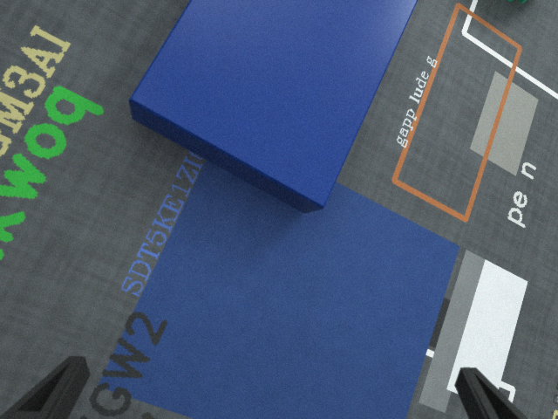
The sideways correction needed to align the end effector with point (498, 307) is 111 millimetres right.
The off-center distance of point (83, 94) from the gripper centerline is 74 millimetres left.
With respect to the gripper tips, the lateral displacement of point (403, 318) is 58 millimetres right.
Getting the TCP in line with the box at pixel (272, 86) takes 2 millimetres left and 65 millimetres up.
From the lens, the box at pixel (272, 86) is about 152 millimetres away.
